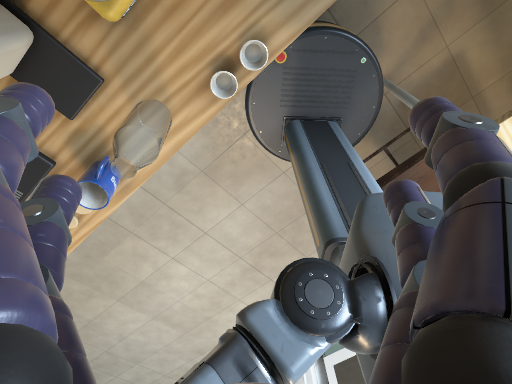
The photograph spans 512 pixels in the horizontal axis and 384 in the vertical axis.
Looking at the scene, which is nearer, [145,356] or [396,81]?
[396,81]

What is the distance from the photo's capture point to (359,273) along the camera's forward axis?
0.483 meters

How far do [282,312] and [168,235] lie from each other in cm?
178.8

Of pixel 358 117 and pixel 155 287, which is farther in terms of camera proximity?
pixel 155 287

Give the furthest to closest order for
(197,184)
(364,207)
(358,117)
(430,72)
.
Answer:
(197,184) > (430,72) > (358,117) > (364,207)

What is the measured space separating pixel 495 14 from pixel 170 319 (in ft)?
9.253

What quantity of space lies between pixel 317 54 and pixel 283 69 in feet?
0.463

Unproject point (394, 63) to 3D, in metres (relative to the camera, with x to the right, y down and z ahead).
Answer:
(0.666, -0.618, 1.513)

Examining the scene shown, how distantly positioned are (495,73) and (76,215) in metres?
1.932

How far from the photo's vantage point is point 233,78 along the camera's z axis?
0.619 meters

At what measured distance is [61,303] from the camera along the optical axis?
100mm

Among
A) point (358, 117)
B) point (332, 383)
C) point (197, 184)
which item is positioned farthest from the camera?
point (332, 383)

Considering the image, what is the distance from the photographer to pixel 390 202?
0.523 ft

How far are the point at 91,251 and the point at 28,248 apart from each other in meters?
2.338

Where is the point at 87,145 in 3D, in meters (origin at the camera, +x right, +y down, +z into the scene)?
(-0.379, -0.104, 0.707)

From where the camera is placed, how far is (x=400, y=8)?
138.1 centimetres

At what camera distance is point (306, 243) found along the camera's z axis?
217.1cm

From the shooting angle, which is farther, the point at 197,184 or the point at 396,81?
the point at 197,184

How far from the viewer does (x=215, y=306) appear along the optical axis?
8.269 feet

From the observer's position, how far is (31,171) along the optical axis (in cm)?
71.5

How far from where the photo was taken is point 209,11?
570 mm

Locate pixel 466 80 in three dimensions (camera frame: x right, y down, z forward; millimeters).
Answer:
(1056, -559, 1578)

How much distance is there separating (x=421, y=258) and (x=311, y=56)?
1.250 metres
